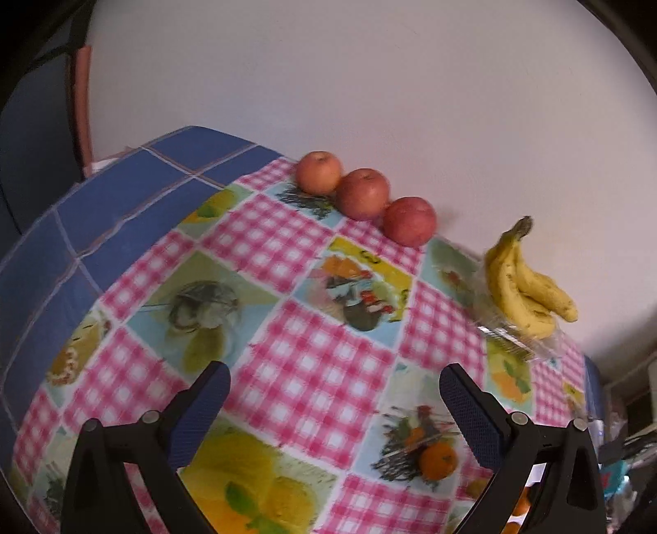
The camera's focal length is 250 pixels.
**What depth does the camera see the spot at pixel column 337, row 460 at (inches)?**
7.0 inches

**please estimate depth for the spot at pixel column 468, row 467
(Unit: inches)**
7.5 inches

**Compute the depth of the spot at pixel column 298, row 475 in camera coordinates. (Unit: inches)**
6.3 inches

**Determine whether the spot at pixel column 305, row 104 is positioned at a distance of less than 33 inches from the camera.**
yep

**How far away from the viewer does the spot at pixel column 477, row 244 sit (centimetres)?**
39.3 centimetres

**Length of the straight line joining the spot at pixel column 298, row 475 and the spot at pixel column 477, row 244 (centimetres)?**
43.4 centimetres

